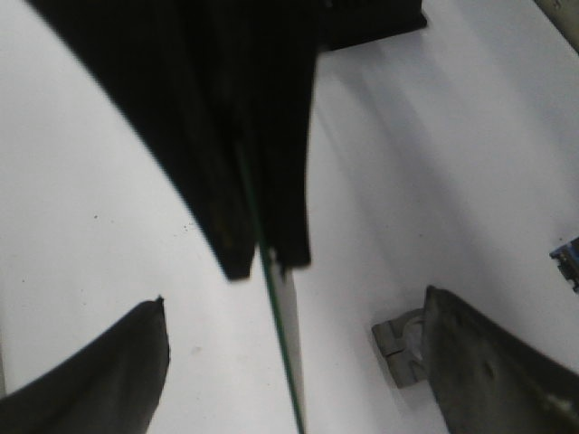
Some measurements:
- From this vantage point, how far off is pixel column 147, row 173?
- Approx. 32.2 cm.
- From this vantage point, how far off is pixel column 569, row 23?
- Approx. 38.9 cm.
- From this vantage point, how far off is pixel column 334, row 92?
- Approx. 36.1 cm.
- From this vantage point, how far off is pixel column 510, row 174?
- Approx. 33.5 cm.
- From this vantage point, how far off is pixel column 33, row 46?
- Approx. 36.7 cm.
